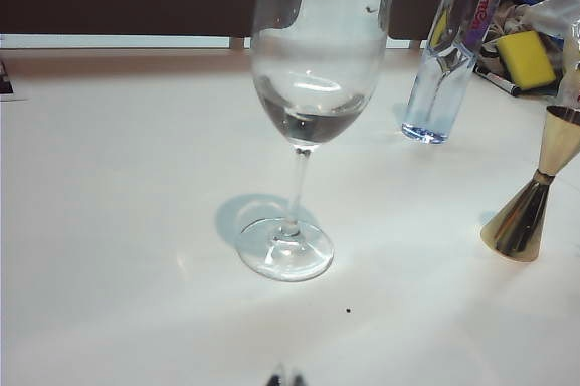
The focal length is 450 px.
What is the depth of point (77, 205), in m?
0.345
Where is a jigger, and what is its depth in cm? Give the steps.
Pixel: (515, 229)
Edge pixels: (503, 255), (576, 109)
Size in pixels = sqrt((576 - 503)^2 + (255 - 109)^2) = 163 px
True size ≈ 12.9 cm
Depth = focal length * true size / size in pixels = 450 * 12.9 / 163 = 35.6 cm
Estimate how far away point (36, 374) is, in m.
0.231
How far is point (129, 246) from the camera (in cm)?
31.9
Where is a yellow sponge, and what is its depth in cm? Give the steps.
Pixel: (521, 50)
Edge pixels: (514, 34), (538, 86)
Size in pixels = sqrt((538 - 514)^2 + (86 - 34)^2) = 57 px
True size ≈ 10.1 cm
Depth = focal length * true size / size in pixels = 450 * 10.1 / 57 = 79.7 cm
